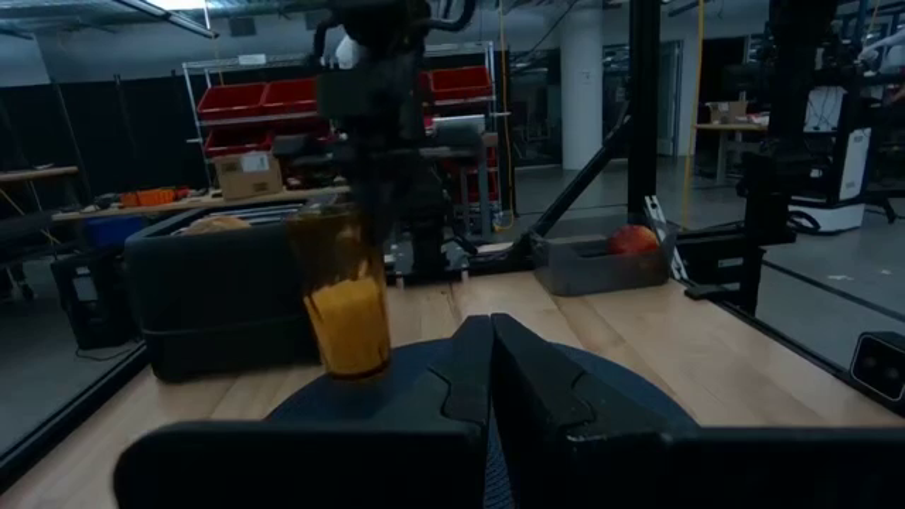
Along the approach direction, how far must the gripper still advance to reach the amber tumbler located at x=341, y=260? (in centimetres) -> Still 27.2 centimetres.
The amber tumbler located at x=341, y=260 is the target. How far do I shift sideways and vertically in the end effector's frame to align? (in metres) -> Go 0.109 metres to the left and 0.081 metres down.
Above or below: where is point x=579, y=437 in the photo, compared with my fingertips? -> Point x=579, y=437 appears below the fingertips in the photo.
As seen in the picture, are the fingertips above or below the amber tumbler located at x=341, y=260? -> In the picture, the fingertips are below the amber tumbler located at x=341, y=260.
